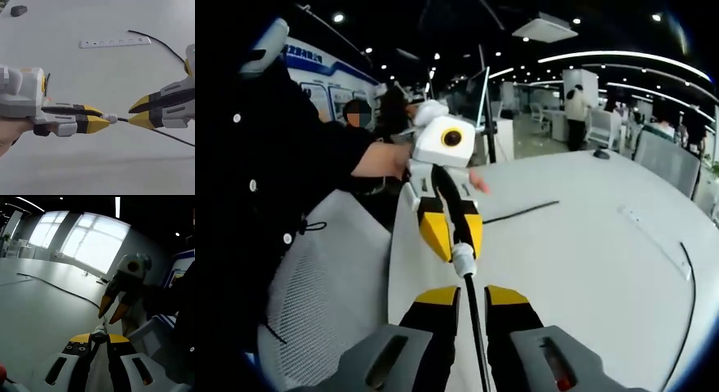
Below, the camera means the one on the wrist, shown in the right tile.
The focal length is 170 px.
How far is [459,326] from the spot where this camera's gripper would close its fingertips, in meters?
0.13

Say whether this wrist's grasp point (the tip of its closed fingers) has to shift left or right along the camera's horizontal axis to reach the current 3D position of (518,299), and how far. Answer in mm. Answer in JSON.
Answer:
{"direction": "right", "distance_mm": 26}

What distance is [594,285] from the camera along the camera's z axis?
204mm

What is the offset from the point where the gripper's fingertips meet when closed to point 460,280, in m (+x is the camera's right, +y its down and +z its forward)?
(-0.012, 0.066, 0.143)

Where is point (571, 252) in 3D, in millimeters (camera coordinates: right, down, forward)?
(202, 93, 273)

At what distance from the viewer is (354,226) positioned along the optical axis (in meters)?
0.30

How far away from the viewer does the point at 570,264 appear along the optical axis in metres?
0.25

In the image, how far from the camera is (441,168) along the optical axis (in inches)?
8.43

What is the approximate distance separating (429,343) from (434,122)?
0.661 feet

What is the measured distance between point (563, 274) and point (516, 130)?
4.68 metres

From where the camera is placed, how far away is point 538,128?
4.00 meters

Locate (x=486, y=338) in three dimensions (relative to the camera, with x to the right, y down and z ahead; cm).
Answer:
(2.9, 18.1, 18.0)

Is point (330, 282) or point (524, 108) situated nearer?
point (330, 282)

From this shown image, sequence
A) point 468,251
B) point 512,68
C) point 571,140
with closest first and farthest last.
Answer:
point 468,251 → point 571,140 → point 512,68

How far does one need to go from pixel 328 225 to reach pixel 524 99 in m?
5.58

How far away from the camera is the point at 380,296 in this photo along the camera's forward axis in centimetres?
25.9

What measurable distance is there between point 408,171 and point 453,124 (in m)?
0.08

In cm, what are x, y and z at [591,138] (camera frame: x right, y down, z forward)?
(190.0, -97.0, 193.9)

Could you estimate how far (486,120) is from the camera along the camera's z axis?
28.53 inches

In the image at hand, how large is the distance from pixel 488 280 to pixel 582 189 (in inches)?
16.23

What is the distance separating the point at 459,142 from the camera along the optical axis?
0.20 metres

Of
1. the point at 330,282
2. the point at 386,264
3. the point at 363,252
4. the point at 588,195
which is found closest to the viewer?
the point at 330,282

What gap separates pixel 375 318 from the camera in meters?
0.22

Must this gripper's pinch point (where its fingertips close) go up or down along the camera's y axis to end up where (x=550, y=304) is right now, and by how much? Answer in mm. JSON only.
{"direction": "down", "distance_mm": 88}

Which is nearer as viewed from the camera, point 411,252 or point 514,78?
point 411,252

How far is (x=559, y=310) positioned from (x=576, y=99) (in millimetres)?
3663

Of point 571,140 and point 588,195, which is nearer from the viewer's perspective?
point 588,195
